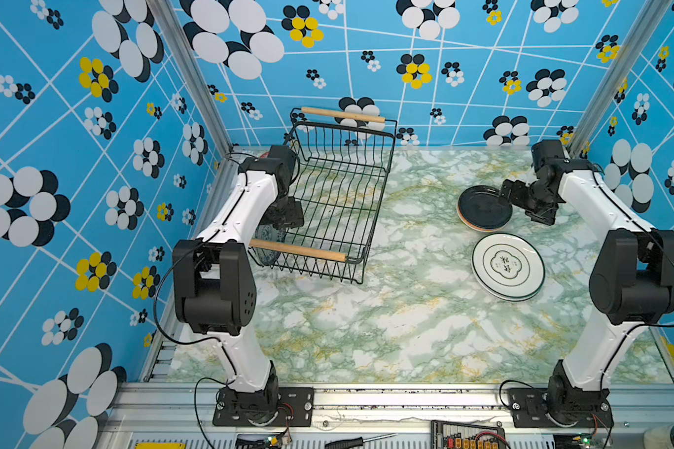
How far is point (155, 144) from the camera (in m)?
0.89
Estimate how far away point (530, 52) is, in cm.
100.7
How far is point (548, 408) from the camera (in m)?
0.73
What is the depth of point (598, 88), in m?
1.08
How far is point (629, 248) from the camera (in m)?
0.50
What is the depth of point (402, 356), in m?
0.82
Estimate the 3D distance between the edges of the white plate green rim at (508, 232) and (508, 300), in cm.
18.5
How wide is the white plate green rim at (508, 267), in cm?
18.3
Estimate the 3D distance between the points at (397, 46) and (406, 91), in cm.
16.1
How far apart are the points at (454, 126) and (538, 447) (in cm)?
85.7
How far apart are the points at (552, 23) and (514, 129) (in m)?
0.36
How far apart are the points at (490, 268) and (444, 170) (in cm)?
36.4
